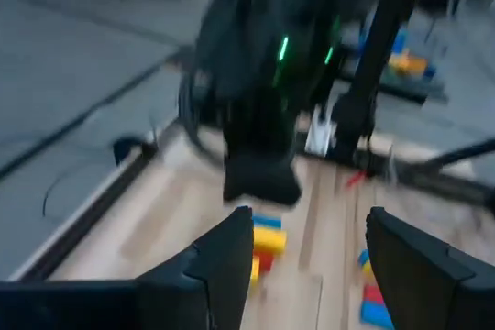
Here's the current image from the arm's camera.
Determine if the yellow block near column 269, row 238 sits right or left of the blue block near column 374, row 312 in the picture. Return JSON.
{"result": "left"}

Assuming the blue block near column 374, row 312 stays put, should the yellow block near column 269, row 238 be carried down or up in the picture to reach it? Return JSON.
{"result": "down"}

hey, in this photo is the red block near column 371, row 293 on the left or right side of the yellow block near column 269, row 238? Return JSON.
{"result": "right"}

Image-space vertical direction needed to move the red block near column 371, row 293 onto the yellow block near column 269, row 238: up or down? Return JSON.
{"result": "up"}

